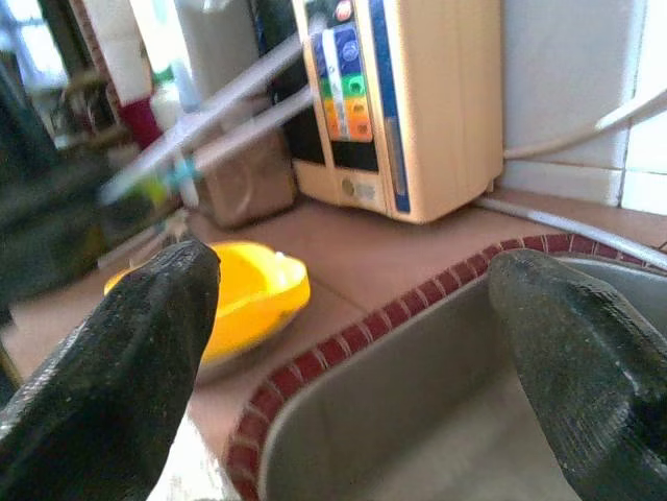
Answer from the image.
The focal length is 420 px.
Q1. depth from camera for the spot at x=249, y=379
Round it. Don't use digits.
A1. twenty-eight centimetres

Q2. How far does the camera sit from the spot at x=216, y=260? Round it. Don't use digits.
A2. ten centimetres

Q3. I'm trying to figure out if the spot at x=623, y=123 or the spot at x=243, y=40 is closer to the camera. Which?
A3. the spot at x=623, y=123

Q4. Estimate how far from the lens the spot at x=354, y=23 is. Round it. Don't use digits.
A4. thirty-five centimetres

